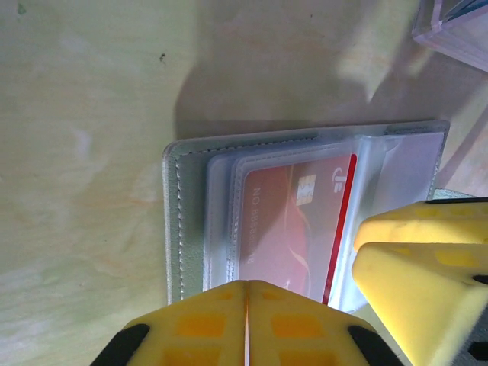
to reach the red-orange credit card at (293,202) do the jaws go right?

Yes.

